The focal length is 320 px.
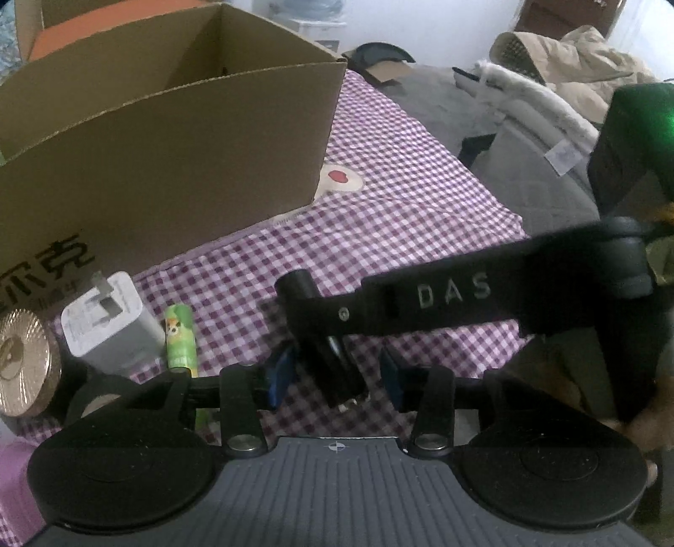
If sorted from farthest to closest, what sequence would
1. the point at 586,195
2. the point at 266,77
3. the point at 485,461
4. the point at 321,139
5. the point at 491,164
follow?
the point at 491,164 → the point at 586,195 → the point at 321,139 → the point at 266,77 → the point at 485,461

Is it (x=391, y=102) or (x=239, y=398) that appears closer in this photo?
(x=239, y=398)

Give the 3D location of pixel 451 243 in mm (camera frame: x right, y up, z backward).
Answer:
(86, 25, -230)

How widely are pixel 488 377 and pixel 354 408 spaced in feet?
0.274

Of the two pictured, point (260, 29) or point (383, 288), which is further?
point (260, 29)

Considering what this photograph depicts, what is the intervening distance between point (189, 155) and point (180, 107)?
27mm

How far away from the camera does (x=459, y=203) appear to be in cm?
25.6

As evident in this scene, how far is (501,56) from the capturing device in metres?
0.497

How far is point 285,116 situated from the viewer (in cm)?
14.2

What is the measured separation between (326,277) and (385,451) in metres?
0.137

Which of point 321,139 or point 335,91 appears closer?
point 335,91

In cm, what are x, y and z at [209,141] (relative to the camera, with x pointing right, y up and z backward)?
(-5.9, 6.2, -12.7)

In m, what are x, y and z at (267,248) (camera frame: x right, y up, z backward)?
(-0.044, 0.018, -0.194)

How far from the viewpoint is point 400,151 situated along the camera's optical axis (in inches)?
11.23

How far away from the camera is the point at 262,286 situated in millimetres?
179

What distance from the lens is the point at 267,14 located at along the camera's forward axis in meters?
1.027

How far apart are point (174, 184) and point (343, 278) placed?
112 mm

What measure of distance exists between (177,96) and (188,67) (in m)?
0.218

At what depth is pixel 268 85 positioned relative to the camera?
12.0 centimetres

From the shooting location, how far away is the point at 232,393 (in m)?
0.081

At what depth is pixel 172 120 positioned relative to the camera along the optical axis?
10.6cm

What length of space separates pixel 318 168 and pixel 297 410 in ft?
0.474

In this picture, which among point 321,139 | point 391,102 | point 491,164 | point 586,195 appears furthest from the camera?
point 491,164
